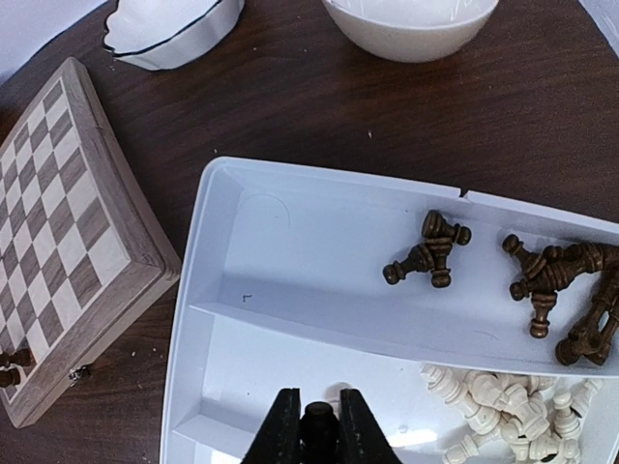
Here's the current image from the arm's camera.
**Question:** Need depth of pixel (x=210, y=296) from the camera. Reply in plain English.
**Answer:** 18.9 cm, roughly.

**Question:** What's the range from the camera to pixel (x=101, y=47)? Reply in plain English.
**Answer:** 27.8 cm.

**Question:** what's the real distance pixel (x=568, y=89) to pixel (x=210, y=296)
Reply in plain English.
**Answer:** I get 29.3 cm.

**Question:** Ranking pixel (x=568, y=89) and pixel (x=98, y=384) by distance from the camera, which comes out farther? Reply in plain English.
**Answer:** Pixel (x=98, y=384) is further.

**Question:** What's the distance from my viewpoint to pixel (x=406, y=252)? Reply in plain English.
**Answer:** About 18.2 cm from the camera.

**Question:** Camera-to-pixel (x=173, y=380) range? Reply in plain English.
**Answer:** Looks like 15.8 cm.

**Question:** Compute the depth of pixel (x=341, y=323) in camera coordinates. Reply in plain English.
**Answer:** 18.2 cm.

